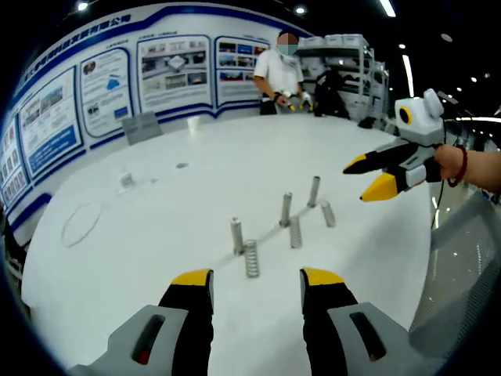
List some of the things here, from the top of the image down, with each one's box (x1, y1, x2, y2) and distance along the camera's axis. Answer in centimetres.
white storage box: [301, 57, 326, 79], 200.8 cm
white storage box: [338, 91, 369, 121], 180.2 cm
white paper cup: [187, 116, 200, 135], 77.7 cm
metal peg: [308, 176, 320, 208], 28.5 cm
metal peg: [279, 193, 292, 227], 24.8 cm
metal peg: [321, 201, 335, 227], 25.9 cm
metal peg: [290, 216, 302, 249], 22.7 cm
metal peg: [230, 218, 244, 255], 18.2 cm
metal spring: [244, 240, 259, 278], 20.9 cm

